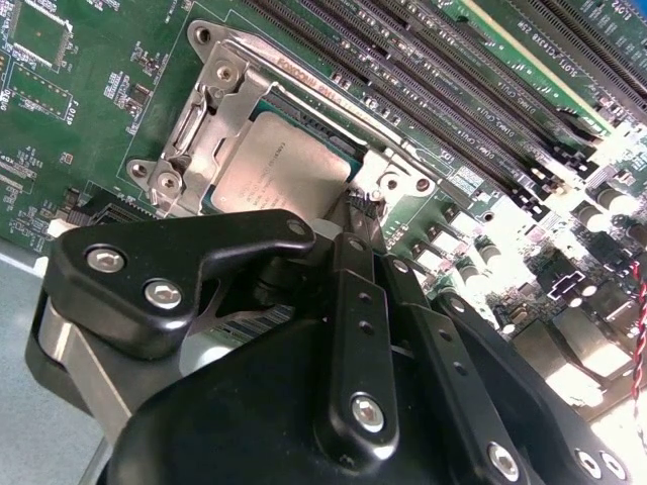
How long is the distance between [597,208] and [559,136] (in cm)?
3.6

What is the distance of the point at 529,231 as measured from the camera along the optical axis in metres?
0.165

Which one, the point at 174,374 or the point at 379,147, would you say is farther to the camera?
the point at 379,147

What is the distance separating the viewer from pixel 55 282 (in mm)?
70

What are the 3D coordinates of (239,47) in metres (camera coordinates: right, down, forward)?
(-0.027, -0.062, 0.129)

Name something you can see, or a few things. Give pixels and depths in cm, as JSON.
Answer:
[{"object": "small square cpu", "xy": [278, 167], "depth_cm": 14.4}, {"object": "thin silver metal cpu cover", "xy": [204, 113], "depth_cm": 13.7}]

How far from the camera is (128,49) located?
0.133m

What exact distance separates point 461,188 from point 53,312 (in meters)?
0.137

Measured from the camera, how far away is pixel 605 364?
16.5cm

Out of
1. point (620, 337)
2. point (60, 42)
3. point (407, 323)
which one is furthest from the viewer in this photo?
point (620, 337)

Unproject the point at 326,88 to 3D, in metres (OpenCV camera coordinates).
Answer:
(0.001, -0.051, 0.136)

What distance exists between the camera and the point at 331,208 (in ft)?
0.507

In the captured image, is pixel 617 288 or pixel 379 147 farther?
pixel 617 288

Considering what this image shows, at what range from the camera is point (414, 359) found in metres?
0.090

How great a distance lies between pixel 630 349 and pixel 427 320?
0.126 m

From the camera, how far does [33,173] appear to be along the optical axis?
0.509 ft

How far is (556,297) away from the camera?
166 millimetres

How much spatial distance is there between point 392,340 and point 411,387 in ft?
0.066
